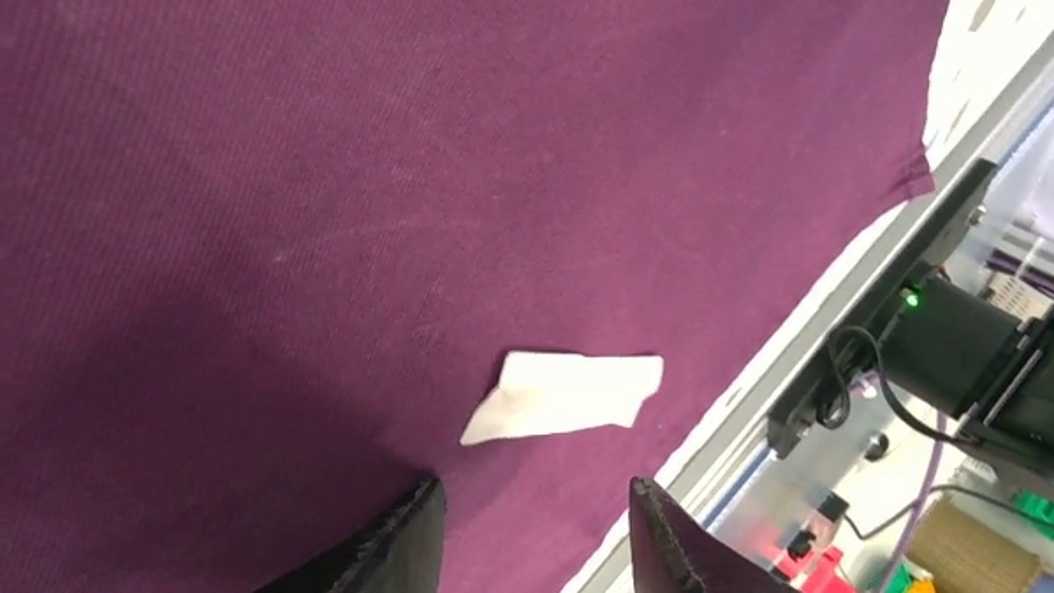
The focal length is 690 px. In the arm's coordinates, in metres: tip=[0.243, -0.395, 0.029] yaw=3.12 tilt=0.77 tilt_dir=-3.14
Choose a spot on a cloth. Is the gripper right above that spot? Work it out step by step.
Cloth: at (314, 178)
Going straight down, the gripper lands at: (494, 445)
Error right in the image ≈ -0.025 m
Error up in the image ≈ 0.079 m
Image right, in the arm's axes = (cos(yaw), sin(yaw)) = (cos(3.12), sin(3.12)) = (-1.000, 0.022)
Image up, in the arm's axes = (-sin(yaw), cos(yaw)) = (-0.022, -1.000)
Move = error right × image right + error up × image up = -0.025 × (-1.000, 0.022) + 0.079 × (-0.022, -1.000) = (0.023, -0.080) m
New position = tip + move = (0.243, -0.395) + (0.023, -0.080) = (0.266, -0.475) m
Length of the move = √(0.023² + (-0.080)²) = 0.083 m
Lined up (within 0.02 m)? 0.083 ≥ 0.02, so no
